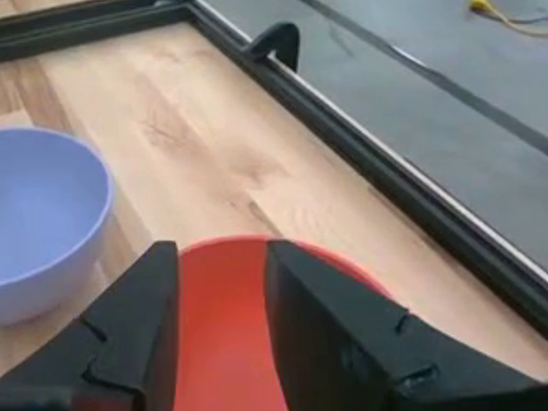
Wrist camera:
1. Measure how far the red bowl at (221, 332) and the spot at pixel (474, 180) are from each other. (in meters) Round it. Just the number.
1.7
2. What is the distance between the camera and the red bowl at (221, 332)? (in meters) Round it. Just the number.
0.4
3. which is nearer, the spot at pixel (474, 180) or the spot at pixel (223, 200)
spot at pixel (223, 200)
